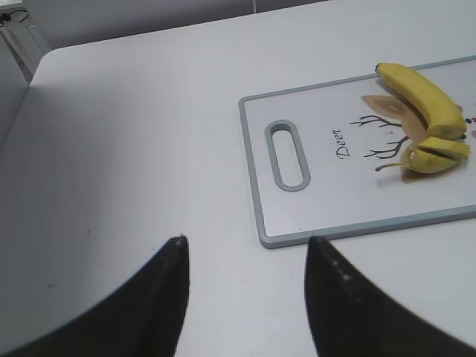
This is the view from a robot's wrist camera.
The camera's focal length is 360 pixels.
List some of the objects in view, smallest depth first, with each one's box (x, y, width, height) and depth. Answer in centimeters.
1. yellow toy fruit: [417, 137, 54, 24], 36.4 cm
2. yellow toy banana: [376, 63, 91, 77], 37.6 cm
3. white cutting board: [239, 57, 237, 191], 44.0 cm

